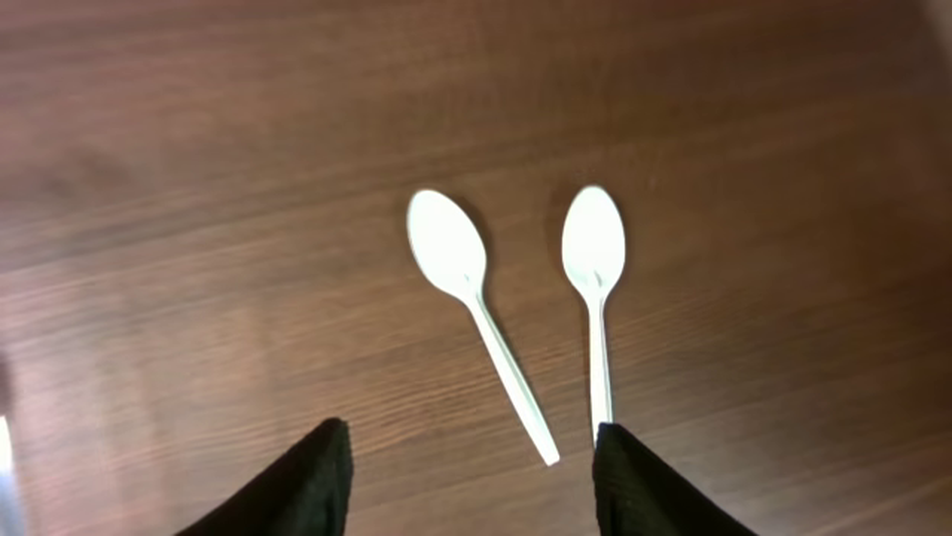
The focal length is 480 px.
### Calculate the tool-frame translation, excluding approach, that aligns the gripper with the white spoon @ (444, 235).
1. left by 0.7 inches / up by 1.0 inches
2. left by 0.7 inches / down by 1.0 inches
2.

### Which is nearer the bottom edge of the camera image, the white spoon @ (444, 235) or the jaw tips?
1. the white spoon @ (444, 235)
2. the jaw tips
2.

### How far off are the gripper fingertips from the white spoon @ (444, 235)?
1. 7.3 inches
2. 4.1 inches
1.

